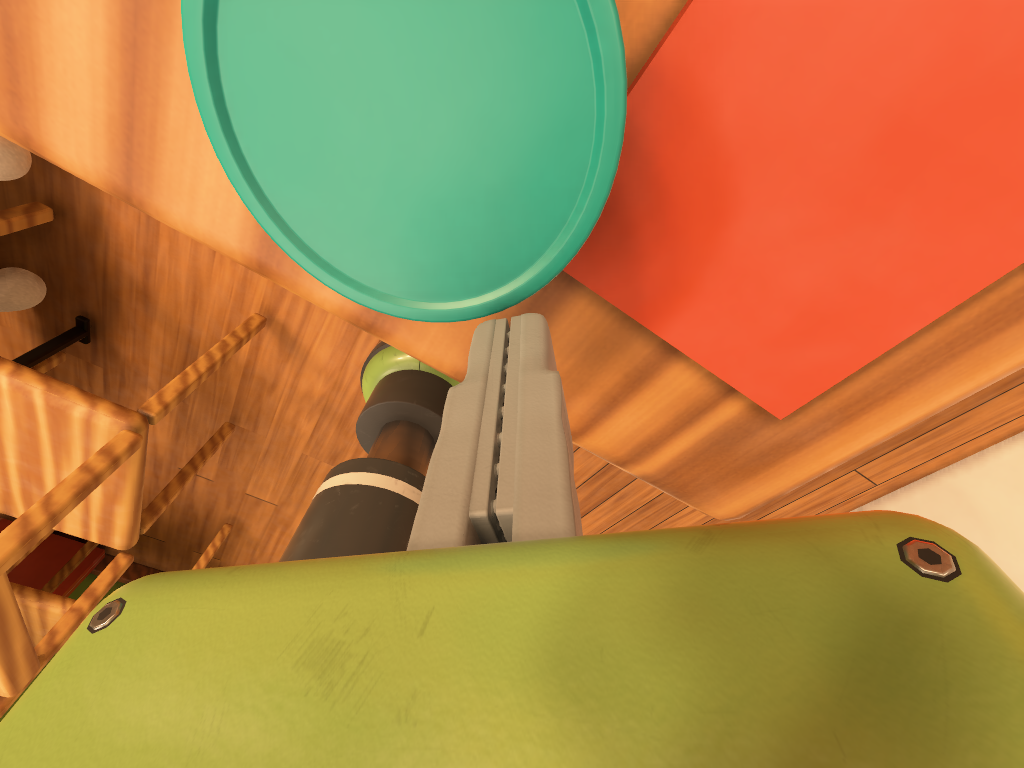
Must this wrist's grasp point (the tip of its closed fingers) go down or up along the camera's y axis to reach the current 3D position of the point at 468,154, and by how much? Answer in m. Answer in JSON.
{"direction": "up", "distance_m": 0.034}

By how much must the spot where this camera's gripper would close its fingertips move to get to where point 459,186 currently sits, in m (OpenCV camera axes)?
(-0.016, -0.028, -0.038)

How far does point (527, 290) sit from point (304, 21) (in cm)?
7.9

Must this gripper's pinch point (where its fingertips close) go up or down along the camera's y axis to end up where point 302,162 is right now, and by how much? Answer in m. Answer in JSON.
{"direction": "up", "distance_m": 0.034}

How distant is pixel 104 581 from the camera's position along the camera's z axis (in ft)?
3.165

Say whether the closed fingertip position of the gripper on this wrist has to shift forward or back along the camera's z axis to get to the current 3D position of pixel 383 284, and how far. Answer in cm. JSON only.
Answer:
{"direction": "back", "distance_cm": 2.0}

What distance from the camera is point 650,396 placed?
205 mm

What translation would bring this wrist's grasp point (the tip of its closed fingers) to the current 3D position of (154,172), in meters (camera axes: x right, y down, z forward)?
(-0.141, -0.058, 0.012)

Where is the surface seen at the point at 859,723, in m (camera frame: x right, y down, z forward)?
(0.026, 0.025, 0.030)

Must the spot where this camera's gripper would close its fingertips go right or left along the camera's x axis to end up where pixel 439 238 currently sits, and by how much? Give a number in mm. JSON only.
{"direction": "left", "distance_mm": 23}

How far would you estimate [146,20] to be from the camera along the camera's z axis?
12.8 centimetres

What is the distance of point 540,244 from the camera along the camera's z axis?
0.114 meters

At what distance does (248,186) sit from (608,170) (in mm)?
95

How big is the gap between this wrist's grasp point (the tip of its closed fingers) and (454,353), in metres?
0.062

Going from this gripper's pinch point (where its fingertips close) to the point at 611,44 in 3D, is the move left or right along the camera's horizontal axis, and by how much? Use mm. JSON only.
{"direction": "right", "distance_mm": 19}

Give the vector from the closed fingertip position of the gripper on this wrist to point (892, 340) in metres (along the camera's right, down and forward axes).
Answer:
(0.155, 0.006, 0.021)

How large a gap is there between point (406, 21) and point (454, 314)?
6.9 cm

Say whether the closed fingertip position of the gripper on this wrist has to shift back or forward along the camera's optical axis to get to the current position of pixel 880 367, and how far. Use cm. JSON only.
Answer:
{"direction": "forward", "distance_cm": 4.1}

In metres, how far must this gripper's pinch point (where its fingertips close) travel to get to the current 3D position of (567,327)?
0.046

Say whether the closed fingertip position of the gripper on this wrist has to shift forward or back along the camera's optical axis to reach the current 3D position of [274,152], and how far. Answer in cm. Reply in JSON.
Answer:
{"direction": "back", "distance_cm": 4.0}
